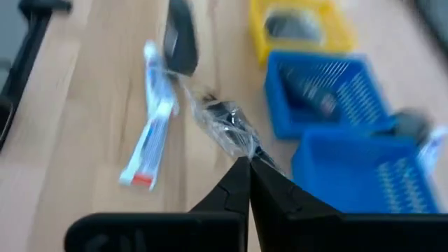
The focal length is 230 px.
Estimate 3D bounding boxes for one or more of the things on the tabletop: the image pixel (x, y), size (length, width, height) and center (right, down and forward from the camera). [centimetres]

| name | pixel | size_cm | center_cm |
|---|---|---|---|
| toothpaste tube | [143, 167] | [18.0, 5.0, 2.0] | [-8.1, -2.0, 27.1] |

